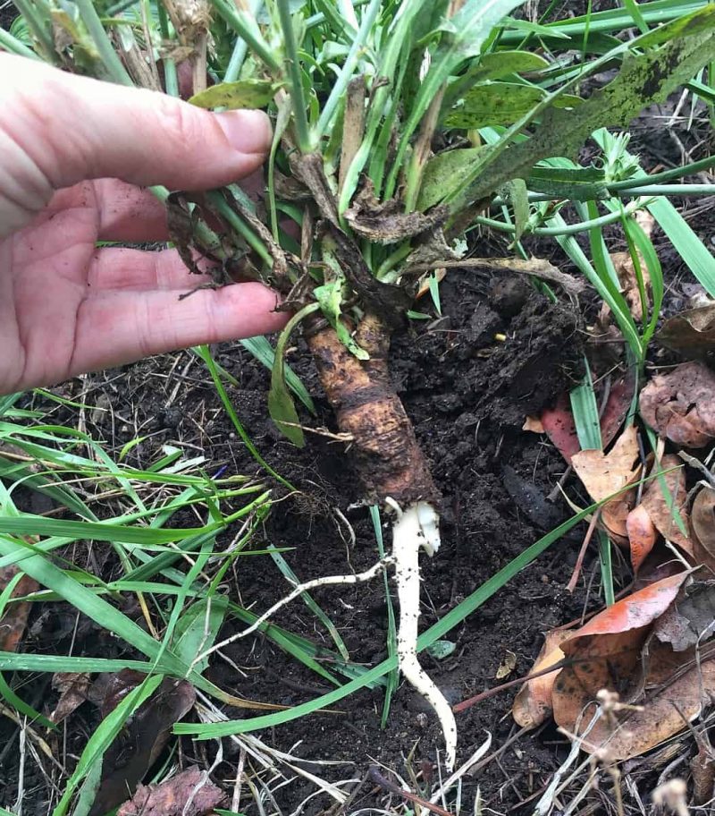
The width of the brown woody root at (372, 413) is 0.019 m.
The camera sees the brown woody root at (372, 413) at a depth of 0.285 m.
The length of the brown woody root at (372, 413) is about 0.057 m.
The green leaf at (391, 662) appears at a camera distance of 0.284 m.
